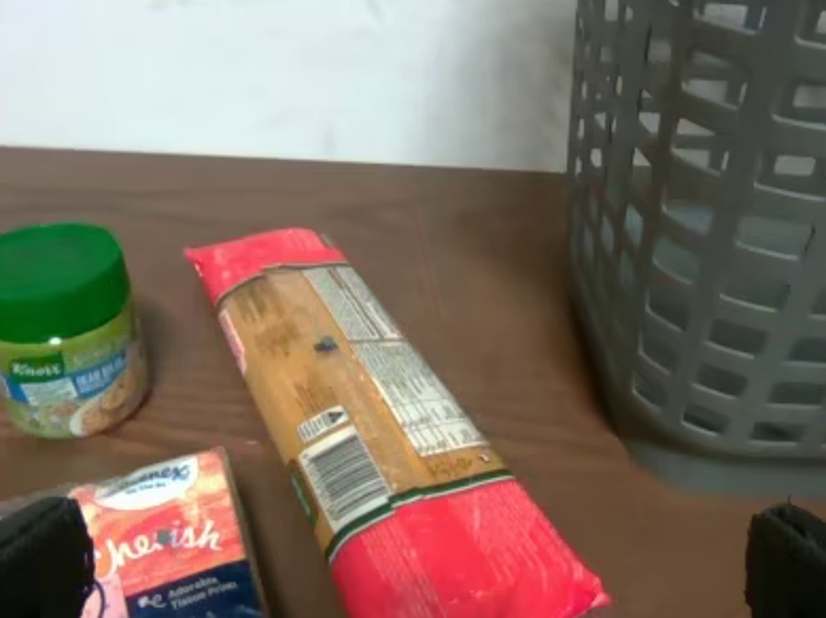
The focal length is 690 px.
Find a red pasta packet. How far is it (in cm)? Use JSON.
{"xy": [459, 572], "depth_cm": 24.1}
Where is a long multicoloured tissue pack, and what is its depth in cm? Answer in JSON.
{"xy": [175, 614], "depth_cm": 20.1}
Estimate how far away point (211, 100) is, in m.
0.59
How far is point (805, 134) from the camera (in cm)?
20.9
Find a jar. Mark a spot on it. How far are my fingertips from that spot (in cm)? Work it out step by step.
Where the fingertips would meet: pixel (412, 538), depth ≈ 9.5 cm
Jar: pixel (43, 272), depth ≈ 29.0 cm
Forward = object depth - fingertip depth = 29.0 - 9.5 = 19.5 cm
Right of the fingertips ≈ -15.8 cm
Down from the fingertips ≈ -4.3 cm
Distance = √(forward² + right² + down²) = √(19.5² + (-15.8)² + (-4.3)²) = 25.5 cm
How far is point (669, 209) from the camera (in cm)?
26.1
